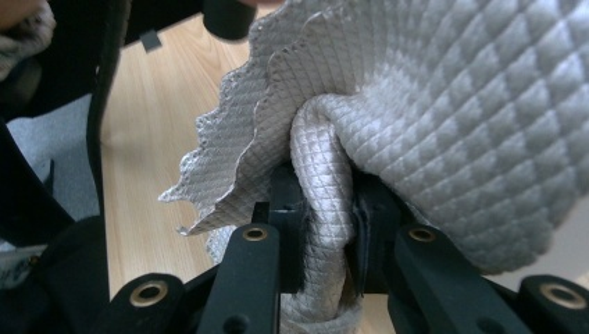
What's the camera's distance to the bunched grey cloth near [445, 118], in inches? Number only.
2.5
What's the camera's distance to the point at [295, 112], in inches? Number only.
3.4
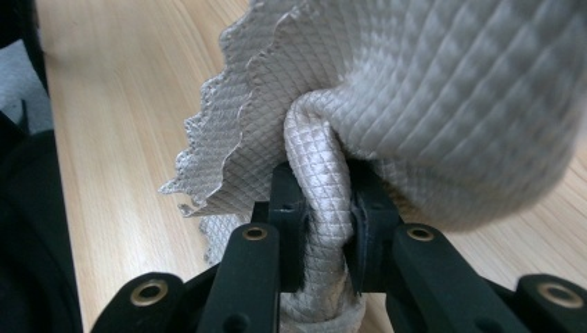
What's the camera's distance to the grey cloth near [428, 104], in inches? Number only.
2.3
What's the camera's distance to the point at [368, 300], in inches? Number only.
4.0
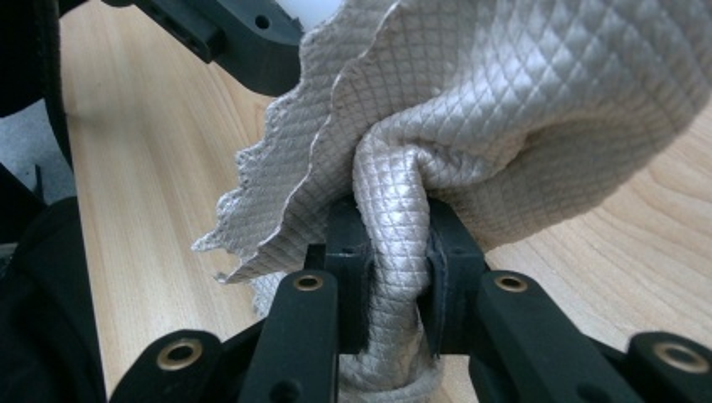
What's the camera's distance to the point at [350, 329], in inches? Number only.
3.0
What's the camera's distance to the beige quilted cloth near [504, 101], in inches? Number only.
3.0
